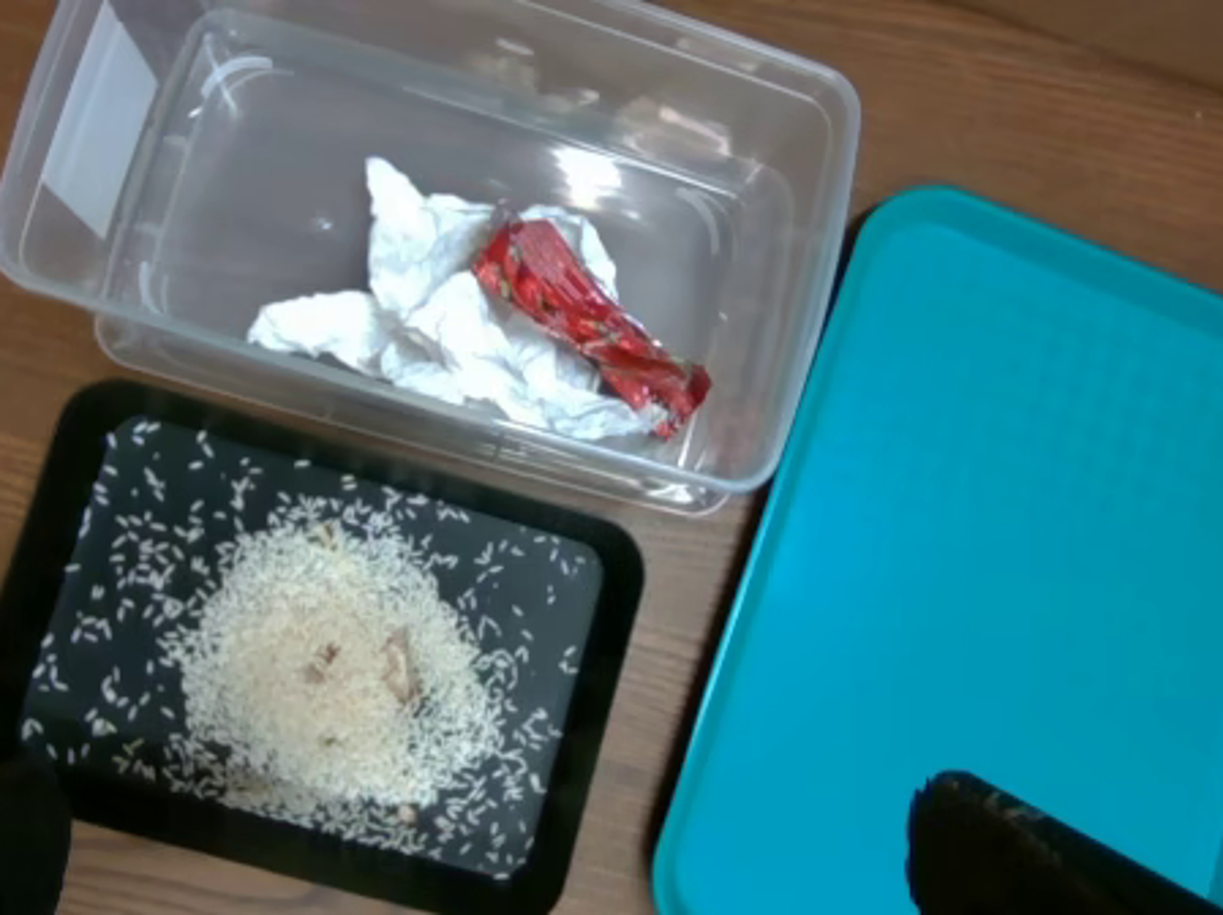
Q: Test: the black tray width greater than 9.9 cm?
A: Yep
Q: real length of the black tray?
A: 28.7 cm
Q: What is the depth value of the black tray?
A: 40.8 cm
